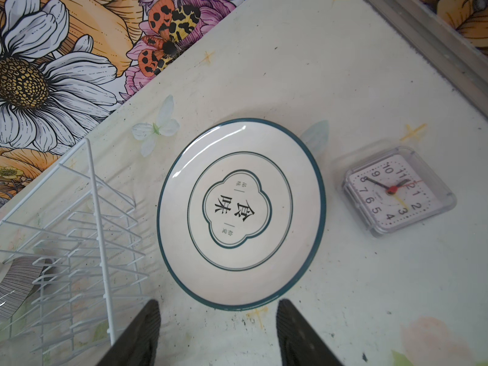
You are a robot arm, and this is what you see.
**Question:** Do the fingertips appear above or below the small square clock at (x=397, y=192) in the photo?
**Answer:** Below.

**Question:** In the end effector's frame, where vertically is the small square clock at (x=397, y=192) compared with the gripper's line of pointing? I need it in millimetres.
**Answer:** 11 mm up.

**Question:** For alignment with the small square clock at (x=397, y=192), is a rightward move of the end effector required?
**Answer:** Yes.

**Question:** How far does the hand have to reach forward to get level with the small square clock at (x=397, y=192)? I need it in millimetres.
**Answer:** About 92 mm.

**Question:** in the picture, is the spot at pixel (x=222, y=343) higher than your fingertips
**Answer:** No.

